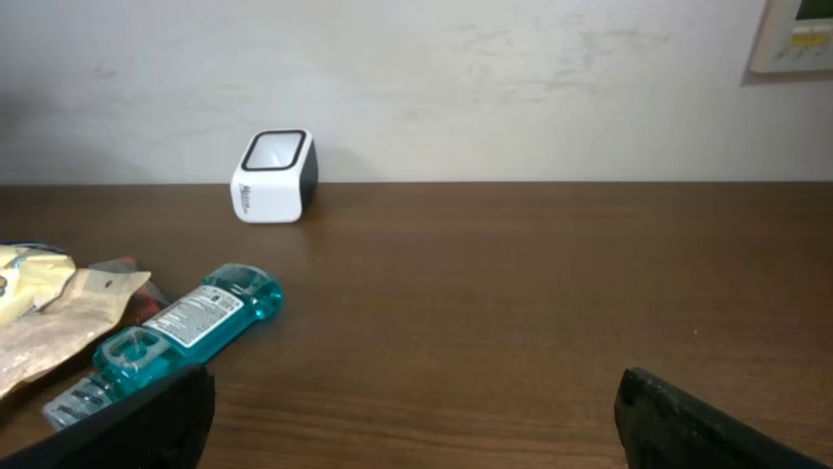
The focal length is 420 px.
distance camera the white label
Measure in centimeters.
34.2
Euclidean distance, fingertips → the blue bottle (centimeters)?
28.3
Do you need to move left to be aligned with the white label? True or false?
True
